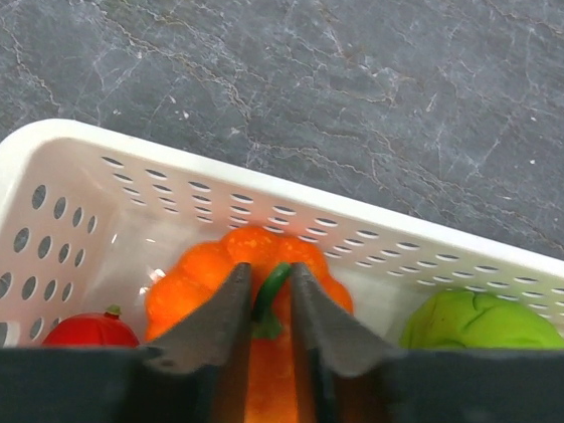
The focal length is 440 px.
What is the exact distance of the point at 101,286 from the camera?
0.640ft

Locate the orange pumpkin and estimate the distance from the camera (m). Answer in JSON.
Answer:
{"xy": [198, 276], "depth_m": 0.152}

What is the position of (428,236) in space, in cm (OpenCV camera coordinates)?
(4.7, 0.8, 13.9)

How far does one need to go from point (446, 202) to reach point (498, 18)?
0.394ft

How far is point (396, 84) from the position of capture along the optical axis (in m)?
0.242

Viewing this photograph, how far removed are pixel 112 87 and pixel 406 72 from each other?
158 millimetres

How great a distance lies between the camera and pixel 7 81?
21.4cm

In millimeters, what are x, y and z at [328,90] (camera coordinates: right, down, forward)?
(25, -65, 235)

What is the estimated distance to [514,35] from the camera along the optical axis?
258 mm

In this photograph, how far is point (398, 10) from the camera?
0.825 ft

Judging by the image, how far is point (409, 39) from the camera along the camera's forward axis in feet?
0.815

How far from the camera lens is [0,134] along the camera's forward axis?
20.8 cm

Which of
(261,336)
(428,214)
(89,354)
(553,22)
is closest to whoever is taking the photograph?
(89,354)

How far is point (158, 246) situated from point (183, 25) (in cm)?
11.9

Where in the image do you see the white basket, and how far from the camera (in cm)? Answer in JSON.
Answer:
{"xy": [52, 151], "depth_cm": 13.1}

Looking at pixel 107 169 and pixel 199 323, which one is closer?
pixel 199 323

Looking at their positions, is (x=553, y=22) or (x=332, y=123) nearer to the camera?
(x=332, y=123)

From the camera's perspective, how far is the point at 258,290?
14.8 cm

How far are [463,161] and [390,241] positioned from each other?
111mm
